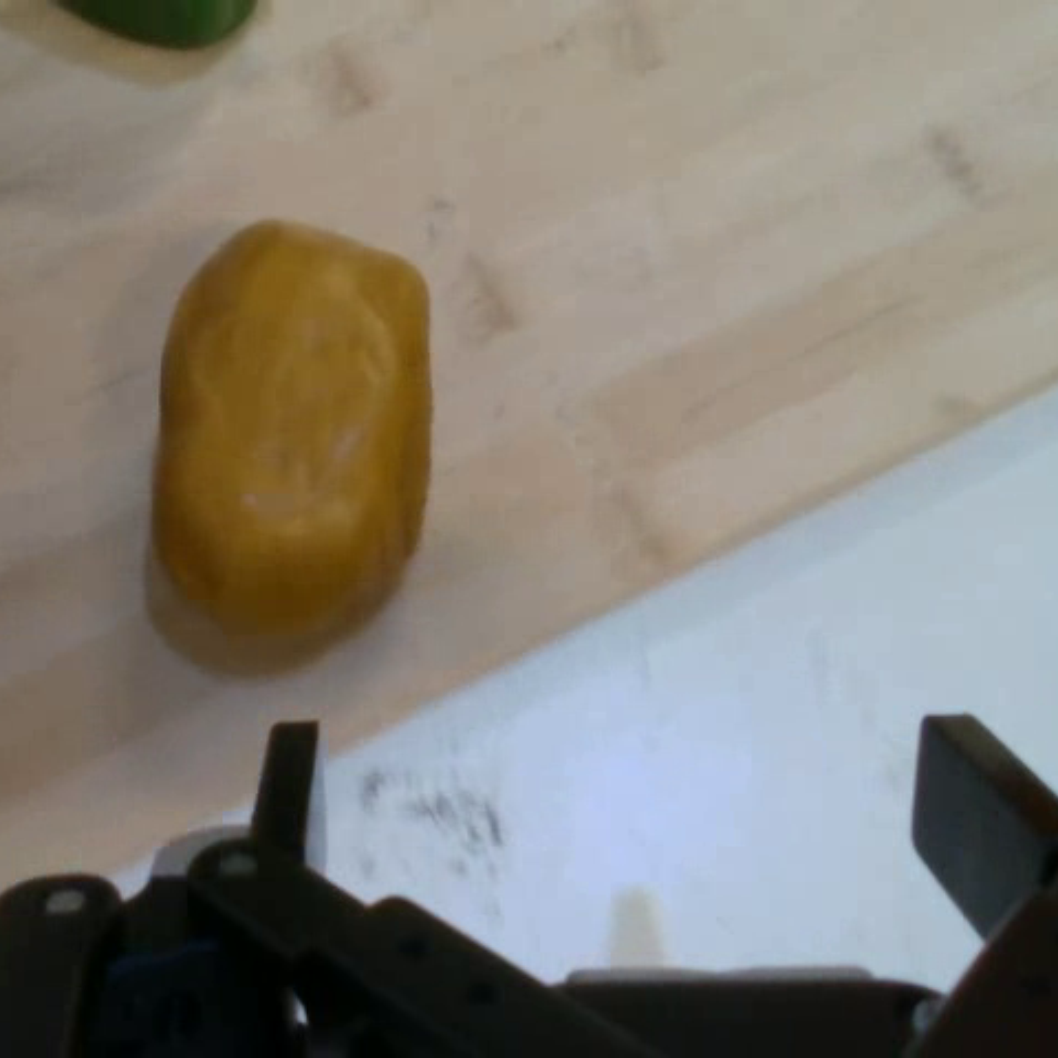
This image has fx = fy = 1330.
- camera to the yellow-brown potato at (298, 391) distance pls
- ~27.0 cm
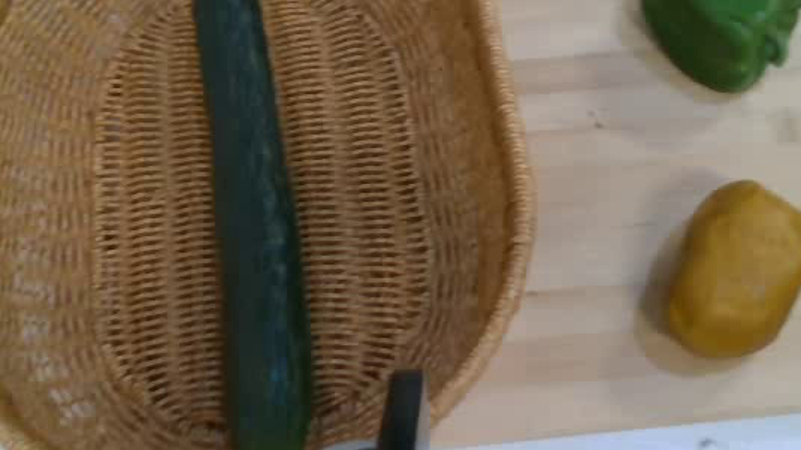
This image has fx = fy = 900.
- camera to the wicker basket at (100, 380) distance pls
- ~43.4 cm
